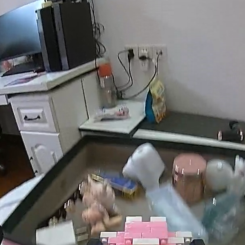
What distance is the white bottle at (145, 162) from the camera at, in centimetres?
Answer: It's 34.0 cm away.
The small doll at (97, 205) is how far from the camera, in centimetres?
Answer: 27.9 cm or so.
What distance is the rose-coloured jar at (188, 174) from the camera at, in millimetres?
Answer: 295 mm.
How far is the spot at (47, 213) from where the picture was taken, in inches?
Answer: Its depth is about 12.5 in.
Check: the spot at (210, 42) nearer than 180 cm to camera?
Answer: Yes.
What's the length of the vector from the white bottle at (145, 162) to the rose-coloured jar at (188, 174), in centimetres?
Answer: Around 6.8 cm.
